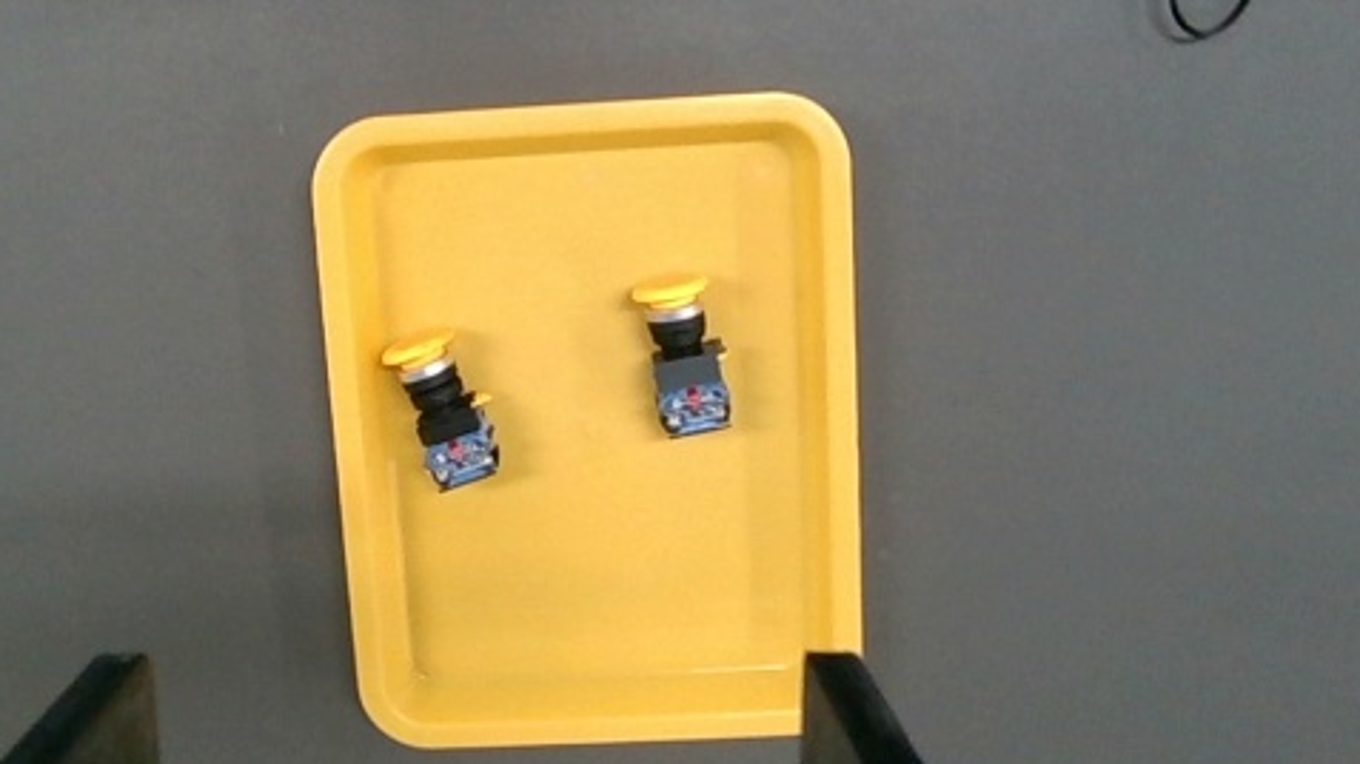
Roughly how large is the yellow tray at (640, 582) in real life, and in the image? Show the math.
True size ≈ 33.3 cm
Edge pixels: (578, 107), (604, 739)
Size in pixels = √((604 - 578)² + (739 - 107)²) = 633 px
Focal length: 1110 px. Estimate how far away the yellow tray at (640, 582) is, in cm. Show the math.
Depth = focal length × true size / size in pixels = 1110 × 33.3 / 633 = 58.4 cm
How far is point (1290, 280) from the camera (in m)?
0.561
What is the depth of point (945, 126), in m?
0.560
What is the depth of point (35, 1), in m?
0.578
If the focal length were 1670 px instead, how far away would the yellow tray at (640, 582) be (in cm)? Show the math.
Depth = focal length × true size / size in pixels = 1670 × 33.3 / 633 = 87.9 cm
